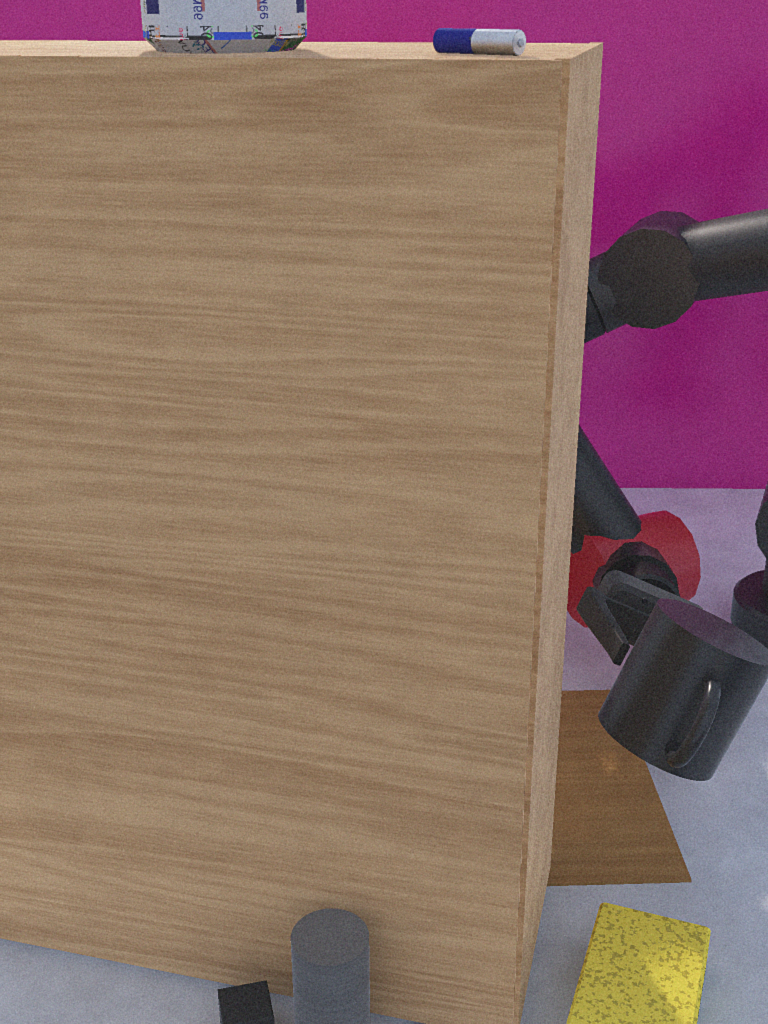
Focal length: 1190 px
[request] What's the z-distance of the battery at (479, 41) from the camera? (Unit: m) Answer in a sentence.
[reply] The battery at (479, 41) lies at roughly 0.517 meters from the camera.
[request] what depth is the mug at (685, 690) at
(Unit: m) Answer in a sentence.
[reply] Looking through the camera, the mug at (685, 690) is about 0.755 meters away.
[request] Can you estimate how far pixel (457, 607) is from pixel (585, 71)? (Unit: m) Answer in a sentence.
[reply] The distance of pixel (585, 71) from pixel (457, 607) is about 0.260 meters.
